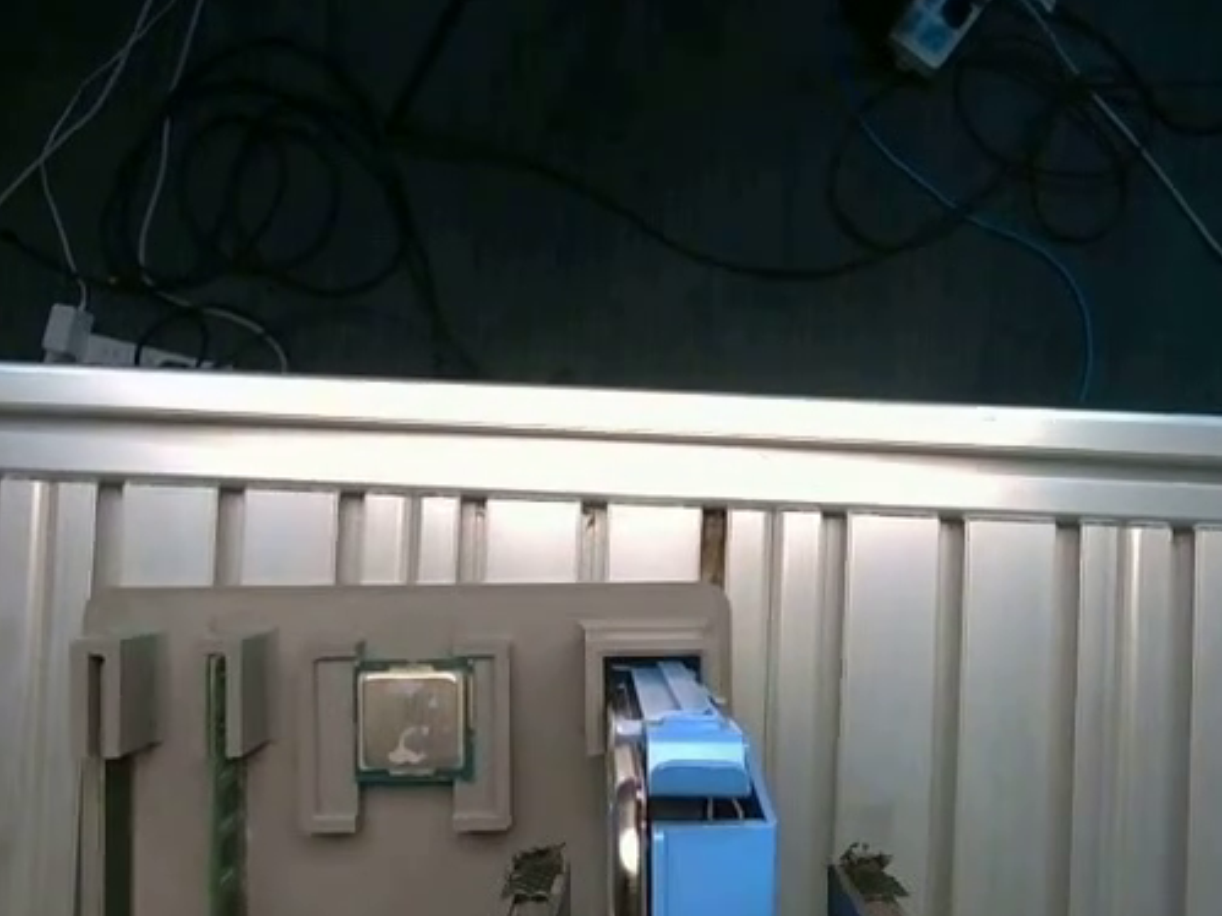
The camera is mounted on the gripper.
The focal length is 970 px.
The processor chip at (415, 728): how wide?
Approx. 34 millimetres
